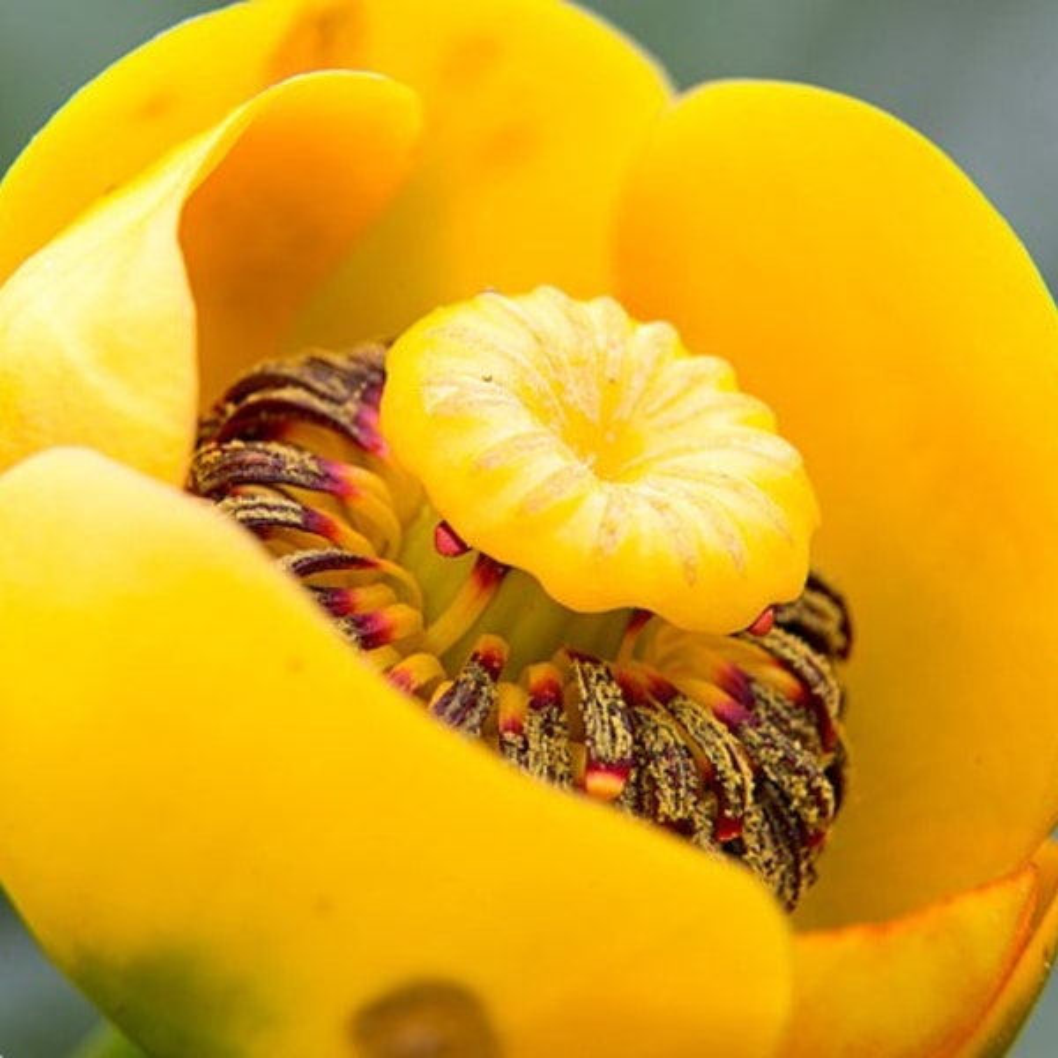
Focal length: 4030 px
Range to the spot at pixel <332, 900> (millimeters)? The spot at pixel <332, 900> is at a depth of 104 millimetres.
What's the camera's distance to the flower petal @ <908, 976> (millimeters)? Along the camera's viewing axis, the flower petal @ <908, 976> is 112 millimetres out.
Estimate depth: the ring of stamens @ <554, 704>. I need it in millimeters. In this image, the depth of the ring of stamens @ <554, 704> is roughly 122 millimetres.
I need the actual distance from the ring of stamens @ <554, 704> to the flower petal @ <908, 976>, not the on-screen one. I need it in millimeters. The flower petal @ <908, 976> lies at a distance from the ring of stamens @ <554, 704> of about 15 millimetres.
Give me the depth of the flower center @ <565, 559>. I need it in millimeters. The estimated depth of the flower center @ <565, 559> from the camera is 119 millimetres.
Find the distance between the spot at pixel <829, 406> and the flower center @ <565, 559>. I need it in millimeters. Between the spot at pixel <829, 406> and the flower center @ <565, 559>, the distance is 20 millimetres.
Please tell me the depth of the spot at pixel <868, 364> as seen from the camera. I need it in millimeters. The photo places the spot at pixel <868, 364> at a depth of 135 millimetres.
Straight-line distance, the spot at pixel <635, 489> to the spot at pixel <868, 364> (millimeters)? The 3D distance between the spot at pixel <635, 489> and the spot at pixel <868, 364> comes to 15 millimetres.
